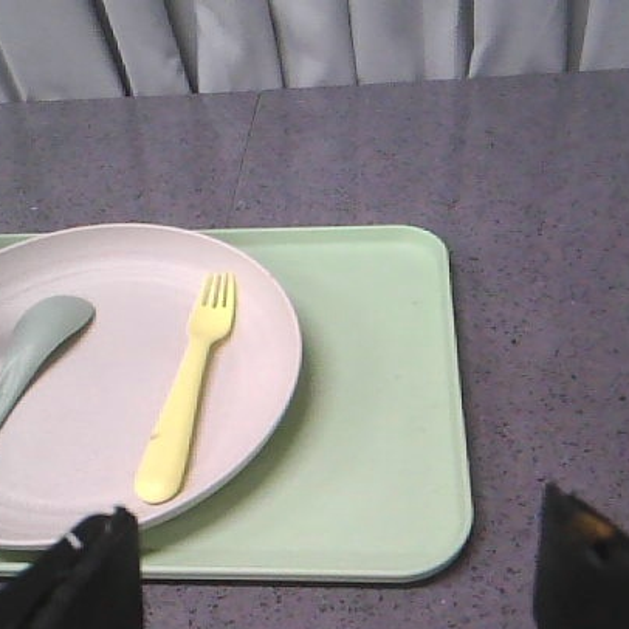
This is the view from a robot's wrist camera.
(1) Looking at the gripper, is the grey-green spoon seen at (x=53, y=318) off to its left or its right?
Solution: left
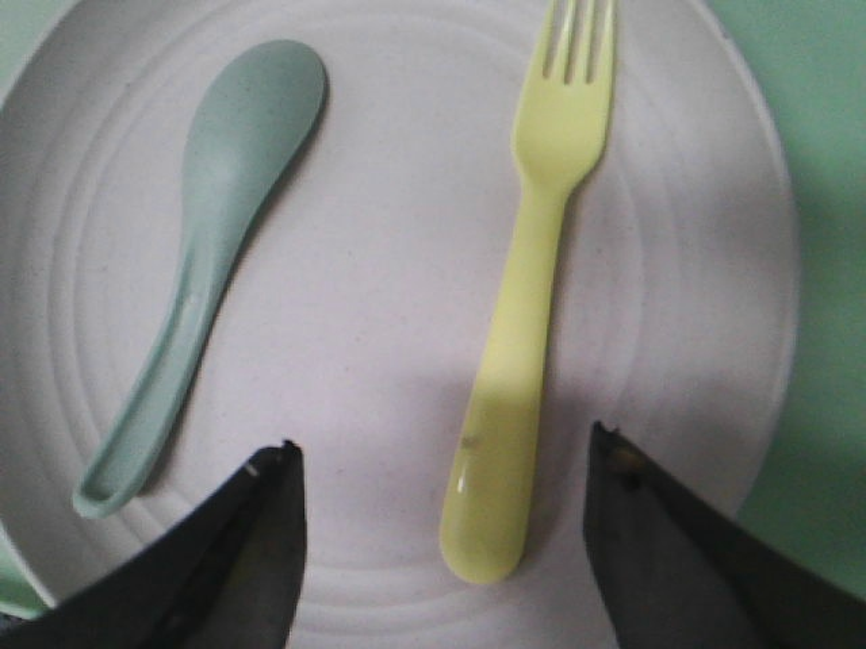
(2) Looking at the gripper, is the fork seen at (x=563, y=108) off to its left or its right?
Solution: right
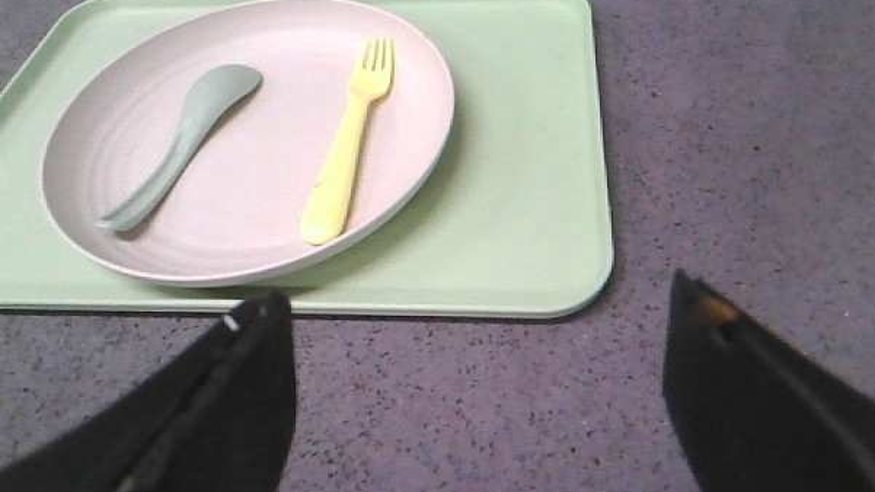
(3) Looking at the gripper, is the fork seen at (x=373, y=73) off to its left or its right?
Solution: left
